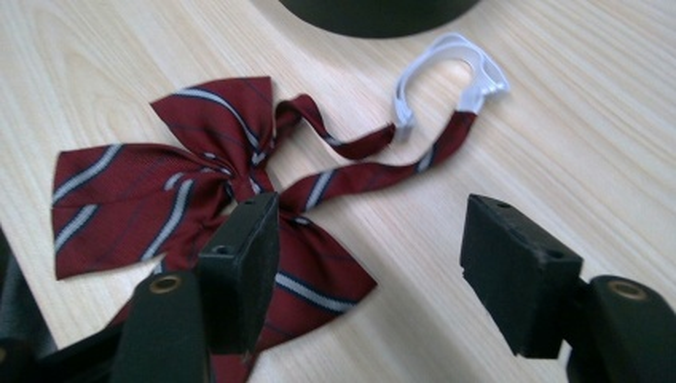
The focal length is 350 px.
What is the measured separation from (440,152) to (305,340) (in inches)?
4.10

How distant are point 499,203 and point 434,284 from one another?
0.07 m

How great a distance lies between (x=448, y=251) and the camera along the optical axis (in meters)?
0.15

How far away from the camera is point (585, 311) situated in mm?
63

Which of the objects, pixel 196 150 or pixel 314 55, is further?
pixel 314 55

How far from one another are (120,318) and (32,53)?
0.17 metres

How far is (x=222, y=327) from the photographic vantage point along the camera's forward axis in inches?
2.75

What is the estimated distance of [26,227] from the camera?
16.9cm

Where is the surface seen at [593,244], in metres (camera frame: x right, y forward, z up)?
(0.114, 0.153, -0.024)

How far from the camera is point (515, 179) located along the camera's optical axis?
0.16 m

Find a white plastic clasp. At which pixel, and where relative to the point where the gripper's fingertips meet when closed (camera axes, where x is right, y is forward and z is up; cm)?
(479,82), offset (6.4, 6.5, 6.3)

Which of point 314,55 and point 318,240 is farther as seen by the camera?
point 314,55

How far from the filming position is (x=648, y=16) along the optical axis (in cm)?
18.9

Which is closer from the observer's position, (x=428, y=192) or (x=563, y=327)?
(x=563, y=327)

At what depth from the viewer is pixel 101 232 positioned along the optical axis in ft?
0.53

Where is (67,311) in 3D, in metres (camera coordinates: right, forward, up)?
(-0.122, 0.155, -0.054)

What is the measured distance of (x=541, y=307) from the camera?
69 mm

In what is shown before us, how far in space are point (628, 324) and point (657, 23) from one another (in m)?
0.21
